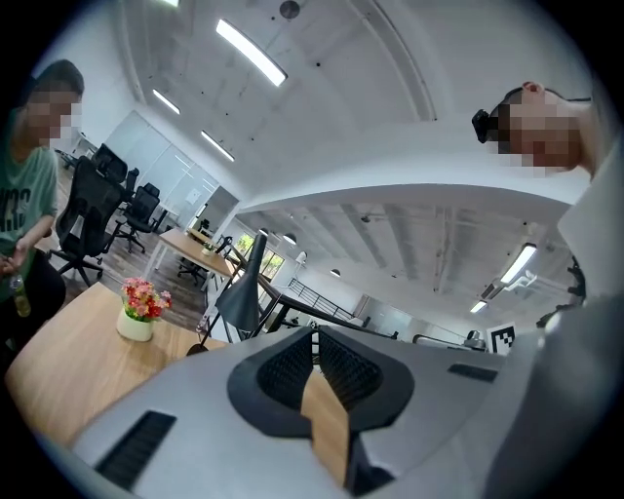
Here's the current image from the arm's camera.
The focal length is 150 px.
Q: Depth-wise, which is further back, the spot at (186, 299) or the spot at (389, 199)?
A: spot at (186, 299)
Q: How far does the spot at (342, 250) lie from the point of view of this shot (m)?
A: 6.02
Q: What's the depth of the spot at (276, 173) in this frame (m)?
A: 4.19
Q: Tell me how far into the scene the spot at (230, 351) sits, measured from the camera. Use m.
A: 0.06
